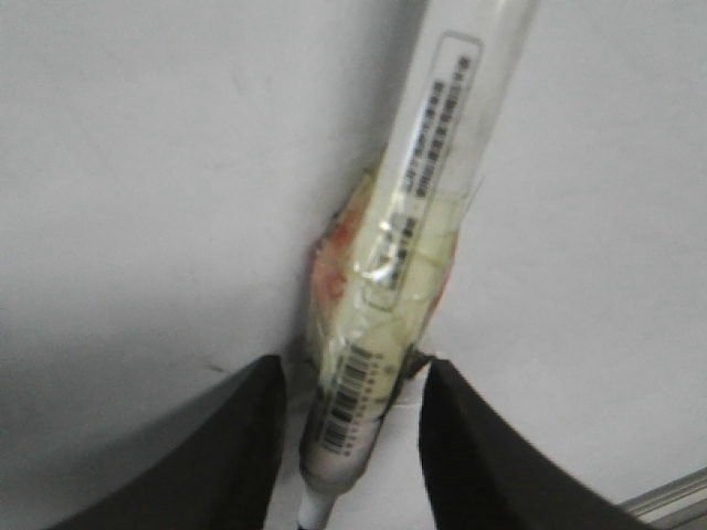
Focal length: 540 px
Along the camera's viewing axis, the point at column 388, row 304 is 3.5 in out.
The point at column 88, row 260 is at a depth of 3.9 in.
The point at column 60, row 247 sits 3.8 in from the camera.
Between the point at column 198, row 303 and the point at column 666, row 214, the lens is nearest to the point at column 198, row 303.
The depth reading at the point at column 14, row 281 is 3.8 in.
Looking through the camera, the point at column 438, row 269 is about 3.5 in away.
